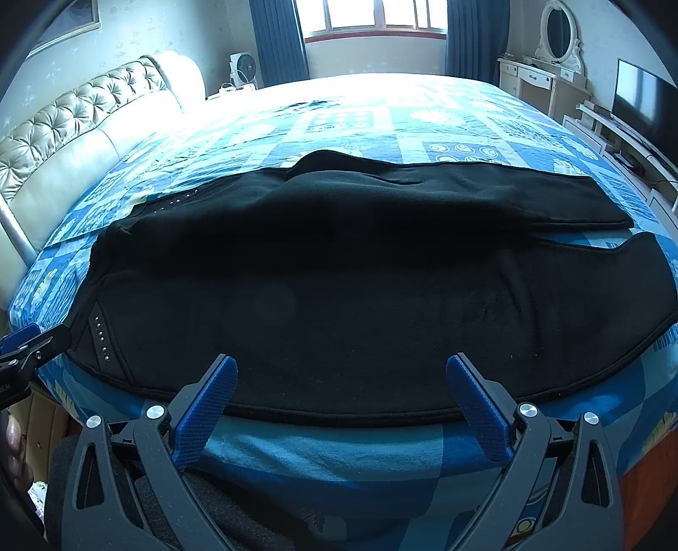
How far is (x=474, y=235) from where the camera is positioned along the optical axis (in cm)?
20.9

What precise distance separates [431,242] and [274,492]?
0.218 metres

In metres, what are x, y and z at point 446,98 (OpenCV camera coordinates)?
(0.323, -0.578, 0.609)

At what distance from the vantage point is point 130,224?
25.3 cm

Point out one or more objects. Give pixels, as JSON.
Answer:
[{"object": "TV", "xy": [644, 105]}]

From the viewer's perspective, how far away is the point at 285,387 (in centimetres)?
14.7

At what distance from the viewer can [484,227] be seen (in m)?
0.209

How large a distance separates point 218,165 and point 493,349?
49.8 centimetres

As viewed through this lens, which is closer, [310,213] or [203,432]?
[203,432]

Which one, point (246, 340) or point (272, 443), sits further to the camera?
point (246, 340)

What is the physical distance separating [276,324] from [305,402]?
0.195ft

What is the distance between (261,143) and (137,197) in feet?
1.001

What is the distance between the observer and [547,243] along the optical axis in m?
0.199

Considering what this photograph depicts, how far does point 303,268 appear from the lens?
8.03 inches

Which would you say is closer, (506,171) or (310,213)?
(310,213)

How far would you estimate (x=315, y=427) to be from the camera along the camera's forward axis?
0.438ft

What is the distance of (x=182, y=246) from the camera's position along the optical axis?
231 mm

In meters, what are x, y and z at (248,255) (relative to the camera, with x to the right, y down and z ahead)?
(-0.082, -0.025, 0.217)
